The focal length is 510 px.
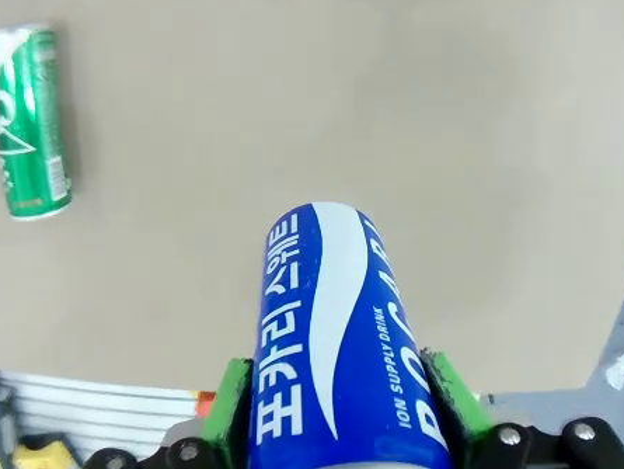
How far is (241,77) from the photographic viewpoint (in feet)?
1.143

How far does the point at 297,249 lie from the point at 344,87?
218 millimetres

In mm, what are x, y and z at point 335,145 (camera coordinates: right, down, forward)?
(17, -66, 373)

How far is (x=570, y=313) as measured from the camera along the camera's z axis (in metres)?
0.453

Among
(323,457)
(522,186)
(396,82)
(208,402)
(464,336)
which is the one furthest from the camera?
(208,402)

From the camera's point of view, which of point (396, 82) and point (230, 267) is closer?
point (396, 82)

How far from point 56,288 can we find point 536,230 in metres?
0.422

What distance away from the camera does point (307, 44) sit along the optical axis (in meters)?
0.341

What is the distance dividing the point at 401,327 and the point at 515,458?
0.181 ft

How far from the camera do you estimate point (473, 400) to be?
0.370 feet

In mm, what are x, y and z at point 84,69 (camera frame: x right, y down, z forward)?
(-169, -121, 336)

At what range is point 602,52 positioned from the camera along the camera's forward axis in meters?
0.351

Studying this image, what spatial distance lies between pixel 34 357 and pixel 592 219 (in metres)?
0.541

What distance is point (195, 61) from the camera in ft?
1.120

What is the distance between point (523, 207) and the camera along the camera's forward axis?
403 millimetres

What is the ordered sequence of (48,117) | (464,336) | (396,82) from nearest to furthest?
1. (48,117)
2. (396,82)
3. (464,336)

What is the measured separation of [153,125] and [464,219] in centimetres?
25.7

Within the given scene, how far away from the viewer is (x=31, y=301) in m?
0.407

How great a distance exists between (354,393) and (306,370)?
1.4cm

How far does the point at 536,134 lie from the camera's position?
0.378 meters

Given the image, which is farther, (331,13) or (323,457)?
(331,13)

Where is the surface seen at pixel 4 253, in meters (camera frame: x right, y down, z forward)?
(-0.269, 0.015, 0.387)

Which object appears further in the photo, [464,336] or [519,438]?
[464,336]
